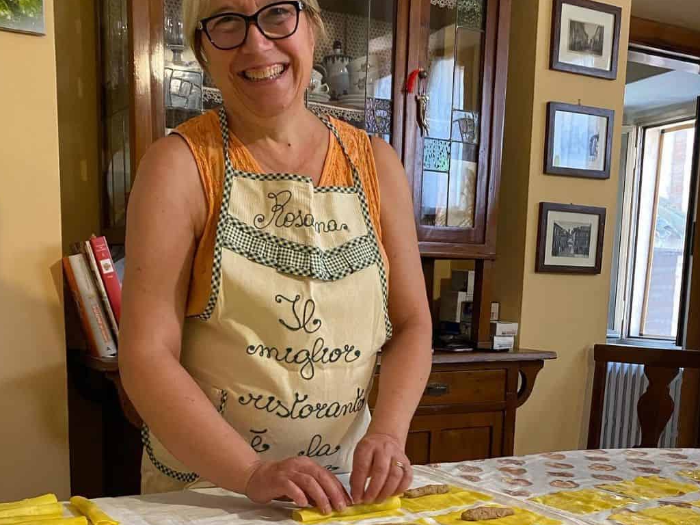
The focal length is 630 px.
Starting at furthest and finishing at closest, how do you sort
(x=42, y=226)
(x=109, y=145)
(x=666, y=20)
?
(x=666, y=20) > (x=109, y=145) > (x=42, y=226)

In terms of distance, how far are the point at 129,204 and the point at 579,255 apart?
208cm

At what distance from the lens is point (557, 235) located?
2461mm

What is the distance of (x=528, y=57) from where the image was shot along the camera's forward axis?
242 cm

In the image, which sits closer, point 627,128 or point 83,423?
point 83,423

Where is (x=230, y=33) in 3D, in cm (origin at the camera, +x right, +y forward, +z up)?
(-16, 84, 31)

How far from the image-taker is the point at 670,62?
129 inches

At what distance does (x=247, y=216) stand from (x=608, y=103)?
215cm

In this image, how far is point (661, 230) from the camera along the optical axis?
4.89m

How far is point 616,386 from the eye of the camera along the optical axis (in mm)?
3955

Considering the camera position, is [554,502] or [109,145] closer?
[554,502]

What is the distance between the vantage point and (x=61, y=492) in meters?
1.55

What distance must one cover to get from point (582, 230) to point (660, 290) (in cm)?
278

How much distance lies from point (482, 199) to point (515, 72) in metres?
0.60

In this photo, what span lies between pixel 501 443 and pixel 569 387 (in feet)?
1.60

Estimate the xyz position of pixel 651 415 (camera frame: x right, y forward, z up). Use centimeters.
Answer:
(86, 181, -44)

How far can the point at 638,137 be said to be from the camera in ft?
16.4

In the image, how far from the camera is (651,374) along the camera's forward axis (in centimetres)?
187

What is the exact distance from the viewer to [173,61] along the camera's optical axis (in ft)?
5.76

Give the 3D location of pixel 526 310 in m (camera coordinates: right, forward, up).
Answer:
(0.67, 2.43, -0.18)

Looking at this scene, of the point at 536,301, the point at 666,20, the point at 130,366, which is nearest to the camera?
the point at 130,366

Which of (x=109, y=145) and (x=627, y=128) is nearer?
(x=109, y=145)

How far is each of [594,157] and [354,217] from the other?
1.91 m
